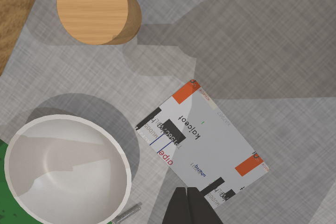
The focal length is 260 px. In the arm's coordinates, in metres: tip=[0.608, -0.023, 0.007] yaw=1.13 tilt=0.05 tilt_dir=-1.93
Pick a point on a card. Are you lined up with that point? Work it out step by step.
Card: at (201, 145)
Where the gripper would land: (184, 147)
Gap right in the picture ≈ 0.011 m
Gap up in the picture ≈ 0.002 m
Picture right, in the arm's axes = (cos(yaw), sin(yaw)) = (cos(1.13), sin(1.13)) = (0.427, 0.904)
Picture up, in the arm's axes = (-sin(yaw), cos(yaw)) = (-0.904, 0.427)
Move = gap right × picture right + gap up × picture up = 0.011 × (0.427, 0.904) + 0.002 × (-0.904, 0.427) = (0.003, 0.011) m
Target = tip + move = (0.608, -0.023) + (0.003, 0.011) = (0.611, -0.012) m
Distance to move = √(0.003² + 0.011²) = 0.011 m
Lined up (within 0.02 m)? 0.011 < 0.02, so yes
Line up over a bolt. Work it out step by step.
Bolt: at (126, 216)
Where the gripper would land: (184, 147)
Gap right in the picture ≈ -0.043 m
Gap up in the picture ≈ -0.056 m
Picture right, in the arm's axes = (cos(yaw), sin(yaw)) = (cos(1.13), sin(1.13)) = (0.427, 0.904)
Picture up, in the arm's axes = (-sin(yaw), cos(yaw)) = (-0.904, 0.427)
Move = gap right × picture right + gap up × picture up = -0.043 × (0.427, 0.904) + (-0.056) × (-0.904, 0.427) = (0.032, -0.063) m
Target = tip + move = (0.608, -0.023) + (0.032, -0.063) = (0.640, -0.086) m
Distance to move = √(0.032² + (-0.063)²) = 0.071 m
Already lined up (within 0.02 m)? 0.071 ≥ 0.02, so no
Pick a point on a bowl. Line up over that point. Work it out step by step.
Bowl: at (67, 171)
Where the gripper would land: (184, 147)
Gap right in the picture ≈ -0.085 m
Gap up in the picture ≈ -0.020 m
Picture right, in the arm's axes = (cos(yaw), sin(yaw)) = (cos(1.13), sin(1.13)) = (0.427, 0.904)
Picture up, in the arm's axes = (-sin(yaw), cos(yaw)) = (-0.904, 0.427)
Move = gap right × picture right + gap up × picture up = -0.085 × (0.427, 0.904) + (-0.020) × (-0.904, 0.427) = (-0.018, -0.085) m
Target = tip + move = (0.608, -0.023) + (-0.018, -0.085) = (0.590, -0.108) m
Distance to move = √((-0.018)² + (-0.085)²) = 0.087 m
Already lined up (within 0.02 m)? 0.087 ≥ 0.02, so no
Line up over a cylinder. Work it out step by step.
Cylinder: at (100, 20)
Where the gripper would land: (184, 147)
Gap right in the picture ≈ -0.042 m
Gap up in the picture ≈ 0.081 m
Picture right, in the arm's axes = (cos(yaw), sin(yaw)) = (cos(1.13), sin(1.13)) = (0.427, 0.904)
Picture up, in the arm's axes = (-sin(yaw), cos(yaw)) = (-0.904, 0.427)
Move = gap right × picture right + gap up × picture up = -0.042 × (0.427, 0.904) + 0.081 × (-0.904, 0.427) = (-0.091, -0.003) m
Target = tip + move = (0.608, -0.023) + (-0.091, -0.003) = (0.517, -0.026) m
Distance to move = √((-0.091)² + (-0.003)²) = 0.091 m
Already lined up (within 0.02 m)? 0.091 ≥ 0.02, so no
